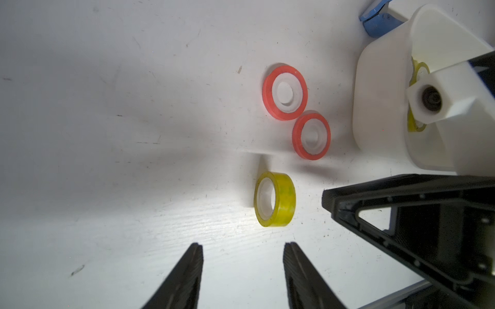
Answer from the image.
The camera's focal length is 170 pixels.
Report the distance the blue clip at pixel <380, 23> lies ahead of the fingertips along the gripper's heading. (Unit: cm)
Approximately 20.5 centimetres
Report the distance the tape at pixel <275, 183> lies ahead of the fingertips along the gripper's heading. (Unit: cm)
Approximately 6.3 centimetres
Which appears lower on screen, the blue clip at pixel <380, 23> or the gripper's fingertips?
The gripper's fingertips
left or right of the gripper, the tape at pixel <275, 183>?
Right
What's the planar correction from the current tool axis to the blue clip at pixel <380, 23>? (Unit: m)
Right: 0.174 metres, then up: 0.126 metres
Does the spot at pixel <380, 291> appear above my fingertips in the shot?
No
